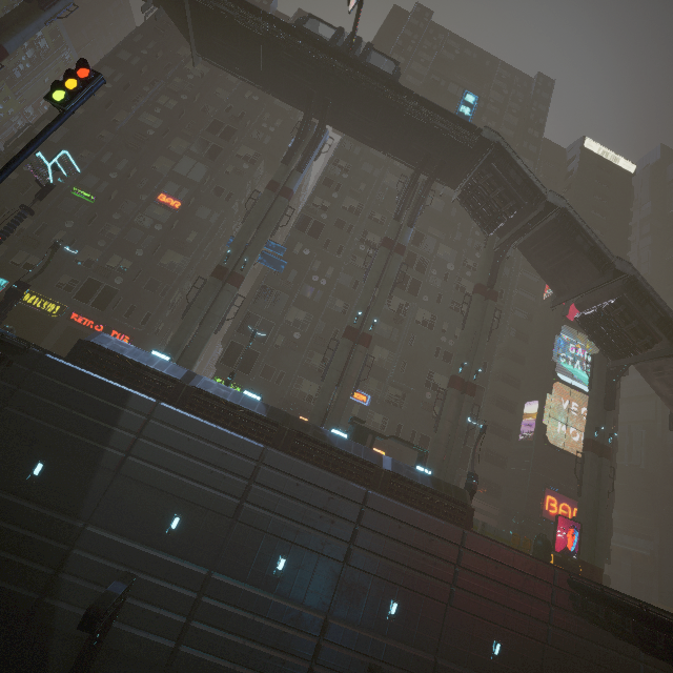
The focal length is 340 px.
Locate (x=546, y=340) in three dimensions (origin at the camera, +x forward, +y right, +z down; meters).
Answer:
(37.97, 23.67, 0.42)

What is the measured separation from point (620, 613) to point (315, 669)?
50.3 ft

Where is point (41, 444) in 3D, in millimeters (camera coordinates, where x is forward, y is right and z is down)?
(15766, -13820, 5050)

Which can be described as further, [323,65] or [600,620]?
[323,65]

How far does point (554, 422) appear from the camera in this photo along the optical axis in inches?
1335

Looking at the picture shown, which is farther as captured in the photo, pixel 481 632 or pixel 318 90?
pixel 318 90

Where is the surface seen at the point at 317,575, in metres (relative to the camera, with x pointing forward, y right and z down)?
(16.70, -0.97, 11.87)

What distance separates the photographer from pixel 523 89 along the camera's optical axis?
51.4m

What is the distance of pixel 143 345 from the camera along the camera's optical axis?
29297mm

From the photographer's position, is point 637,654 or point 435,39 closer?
point 637,654

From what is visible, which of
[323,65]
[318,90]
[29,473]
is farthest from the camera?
[318,90]

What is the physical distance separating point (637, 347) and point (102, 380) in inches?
1404

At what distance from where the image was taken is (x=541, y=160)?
4741 cm

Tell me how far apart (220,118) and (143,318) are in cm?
2261

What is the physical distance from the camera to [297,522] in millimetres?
17062

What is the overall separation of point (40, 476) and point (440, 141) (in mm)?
33278

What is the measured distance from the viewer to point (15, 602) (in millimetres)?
13828

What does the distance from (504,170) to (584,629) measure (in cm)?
3026

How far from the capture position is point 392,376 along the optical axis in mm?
32250

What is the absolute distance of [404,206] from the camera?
2998 cm

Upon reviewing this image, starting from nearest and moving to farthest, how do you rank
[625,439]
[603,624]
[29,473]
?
[29,473] < [603,624] < [625,439]

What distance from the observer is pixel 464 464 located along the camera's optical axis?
30.2 meters

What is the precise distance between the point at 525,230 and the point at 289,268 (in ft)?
68.1
